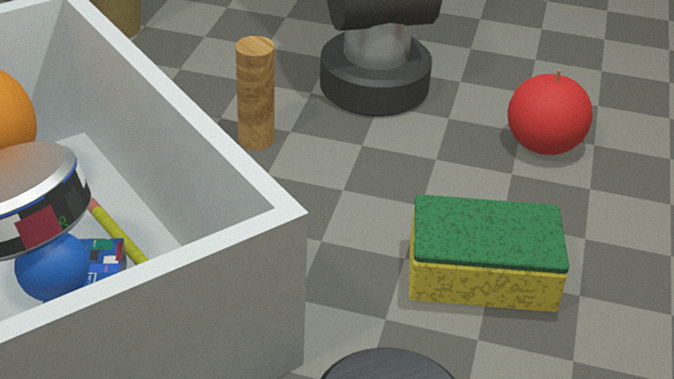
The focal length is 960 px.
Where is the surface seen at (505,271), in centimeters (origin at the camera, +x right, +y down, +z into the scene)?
(10.5, 5.1, 60.0)

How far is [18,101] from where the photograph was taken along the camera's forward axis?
61.5 cm

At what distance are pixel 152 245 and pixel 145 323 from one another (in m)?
0.181

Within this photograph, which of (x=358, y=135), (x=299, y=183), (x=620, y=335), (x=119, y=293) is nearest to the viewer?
(x=119, y=293)

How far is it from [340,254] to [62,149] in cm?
19.9

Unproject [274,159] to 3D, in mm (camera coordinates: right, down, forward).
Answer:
(-48, -23, 736)

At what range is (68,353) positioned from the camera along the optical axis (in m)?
0.453

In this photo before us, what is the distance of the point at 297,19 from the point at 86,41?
283mm

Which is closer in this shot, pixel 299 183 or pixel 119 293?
pixel 119 293

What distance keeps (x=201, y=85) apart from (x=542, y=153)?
0.951ft

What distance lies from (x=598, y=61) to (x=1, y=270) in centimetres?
54.6

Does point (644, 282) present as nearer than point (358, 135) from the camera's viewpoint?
Yes

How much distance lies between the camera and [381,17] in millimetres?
740

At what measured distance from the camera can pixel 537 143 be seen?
28.69 inches

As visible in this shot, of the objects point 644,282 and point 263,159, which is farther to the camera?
point 263,159

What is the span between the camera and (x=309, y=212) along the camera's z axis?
689mm

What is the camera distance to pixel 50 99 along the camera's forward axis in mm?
713

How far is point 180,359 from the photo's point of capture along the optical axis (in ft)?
1.658

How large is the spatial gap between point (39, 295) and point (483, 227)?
27.7cm

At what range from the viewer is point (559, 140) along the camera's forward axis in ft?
2.371

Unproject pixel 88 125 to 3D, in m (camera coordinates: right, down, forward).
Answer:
(-0.190, -0.049, 0.732)

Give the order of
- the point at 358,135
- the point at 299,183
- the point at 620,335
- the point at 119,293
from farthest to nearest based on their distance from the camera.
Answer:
the point at 358,135 > the point at 299,183 > the point at 620,335 > the point at 119,293

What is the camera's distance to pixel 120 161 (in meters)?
0.697
